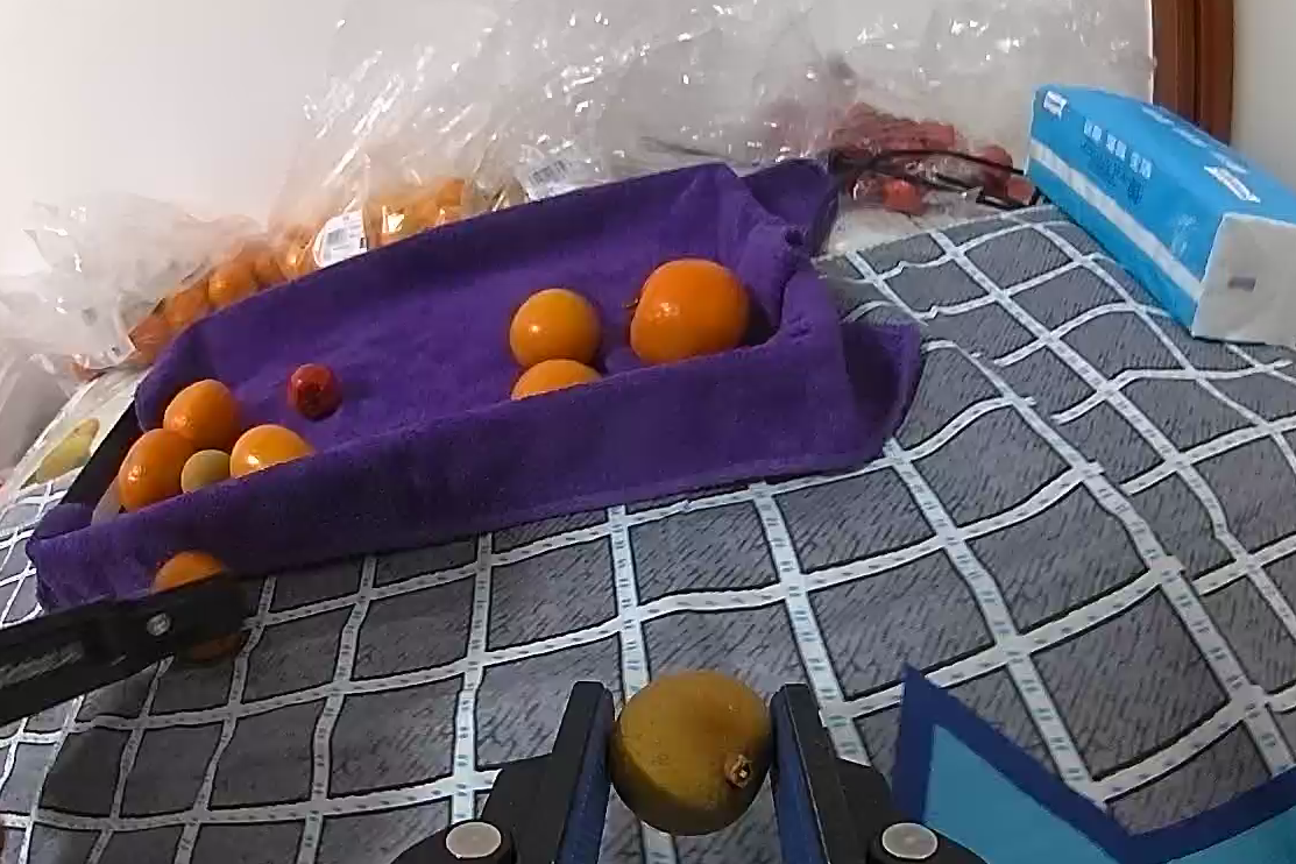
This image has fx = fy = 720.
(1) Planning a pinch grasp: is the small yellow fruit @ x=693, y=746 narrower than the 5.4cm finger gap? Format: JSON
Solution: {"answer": true}
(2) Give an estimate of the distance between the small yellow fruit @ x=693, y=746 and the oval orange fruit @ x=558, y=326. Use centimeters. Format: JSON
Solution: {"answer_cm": 19.0}
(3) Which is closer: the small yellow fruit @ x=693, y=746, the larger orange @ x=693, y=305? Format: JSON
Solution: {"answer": "small yellow fruit"}
